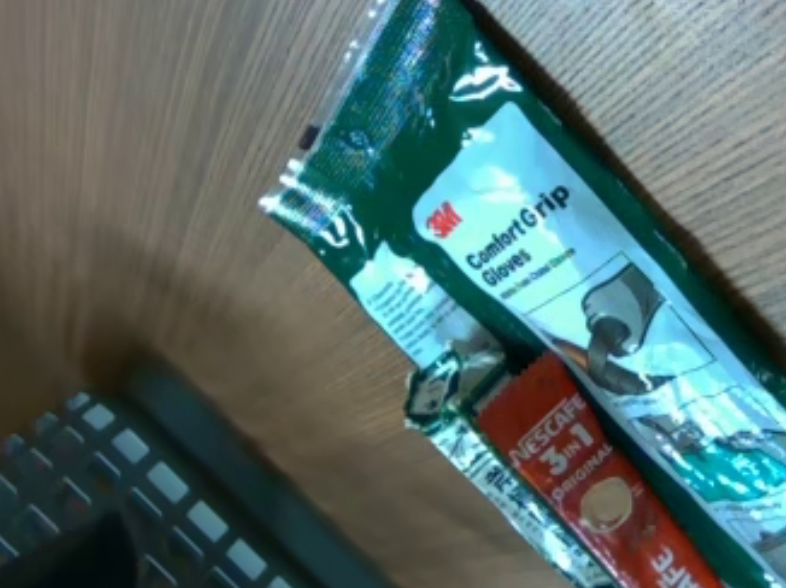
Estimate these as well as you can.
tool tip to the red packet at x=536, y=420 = 14.6 cm
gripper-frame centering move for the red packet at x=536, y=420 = 0.7 cm right, then 7.1 cm down
